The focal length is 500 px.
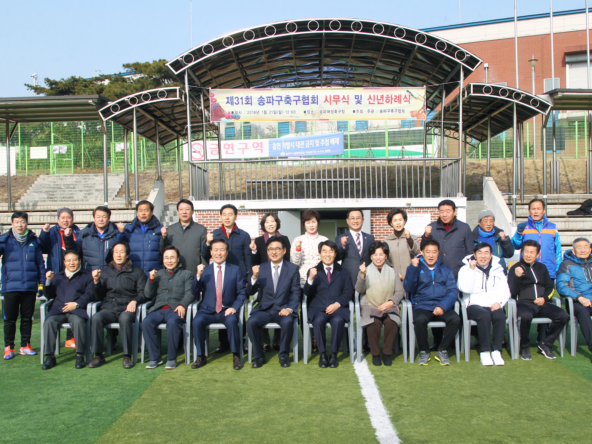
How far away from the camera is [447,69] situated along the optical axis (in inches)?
457

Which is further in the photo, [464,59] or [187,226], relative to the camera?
[464,59]

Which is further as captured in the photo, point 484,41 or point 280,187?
point 484,41

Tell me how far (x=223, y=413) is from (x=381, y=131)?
16.7 metres

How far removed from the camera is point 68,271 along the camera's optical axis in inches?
219

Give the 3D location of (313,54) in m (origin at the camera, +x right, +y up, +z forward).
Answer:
(0.42, 3.98, 11.76)

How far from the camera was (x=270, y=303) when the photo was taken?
5.31m

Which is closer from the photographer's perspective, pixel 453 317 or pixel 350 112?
pixel 453 317

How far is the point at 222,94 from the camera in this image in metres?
11.0

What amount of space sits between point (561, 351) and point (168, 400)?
4.02 m

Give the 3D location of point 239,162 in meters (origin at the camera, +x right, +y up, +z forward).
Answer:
(-1.35, 1.42, 11.88)

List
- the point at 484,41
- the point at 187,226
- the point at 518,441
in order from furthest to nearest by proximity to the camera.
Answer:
1. the point at 484,41
2. the point at 187,226
3. the point at 518,441

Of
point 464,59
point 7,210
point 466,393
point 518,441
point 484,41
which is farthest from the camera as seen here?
point 484,41

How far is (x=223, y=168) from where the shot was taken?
15.8 meters

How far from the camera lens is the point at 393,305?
204 inches

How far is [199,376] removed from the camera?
4.79 metres

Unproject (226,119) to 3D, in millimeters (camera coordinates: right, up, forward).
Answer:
(-1560, 2302, 11091)

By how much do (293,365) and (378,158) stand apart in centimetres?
663

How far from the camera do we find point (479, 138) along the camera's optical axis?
1516 centimetres

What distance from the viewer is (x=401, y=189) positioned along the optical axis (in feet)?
34.1

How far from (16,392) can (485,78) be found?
92.7 ft

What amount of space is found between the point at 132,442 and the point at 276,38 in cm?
929

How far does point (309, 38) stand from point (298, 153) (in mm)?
2742
